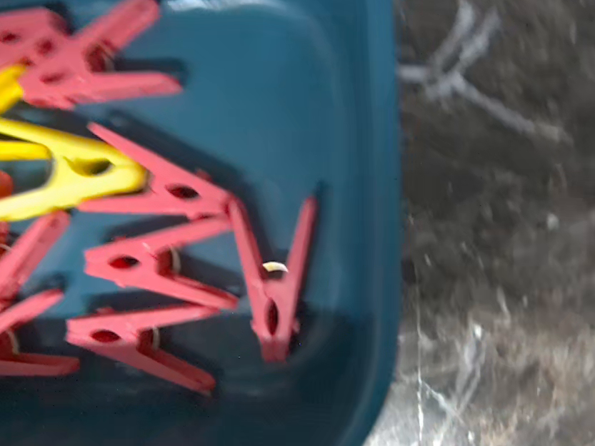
(1) Camera-to-pixel <226, 210> range? No need to be exact.
Solution: Roughly 0.17 metres from the viewpoint.
(2) How far into the scene is pixel <546, 141>, counting from the camera? No need to be exact.
Solution: Looks like 0.17 metres.
(3) Distance between pixel <541, 221> and pixel <76, 80> please
No need to be exact.
Solution: The distance is about 0.17 metres.
(4) Compute the norm of the vector from pixel <438, 133> to pixel <226, 210>. No need to be exact.
Solution: Close to 0.08 metres.
(5) Pixel <135, 252> closer than 0.3 metres to the lens?
Solution: yes
